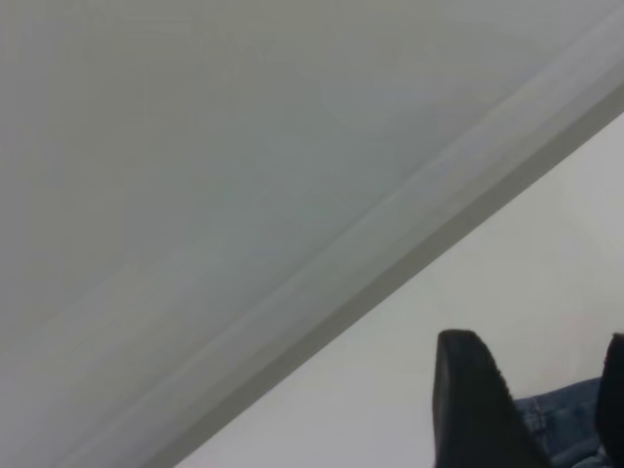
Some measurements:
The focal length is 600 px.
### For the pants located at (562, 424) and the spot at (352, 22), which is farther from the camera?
The pants located at (562, 424).

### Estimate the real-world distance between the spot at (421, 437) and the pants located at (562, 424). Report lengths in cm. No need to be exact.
11 cm.

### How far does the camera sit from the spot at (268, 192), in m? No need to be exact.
0.47 m.

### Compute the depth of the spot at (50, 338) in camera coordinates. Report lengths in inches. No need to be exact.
18 in.

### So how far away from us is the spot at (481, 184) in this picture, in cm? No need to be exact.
62 cm.

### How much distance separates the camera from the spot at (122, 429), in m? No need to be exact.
0.55 m.

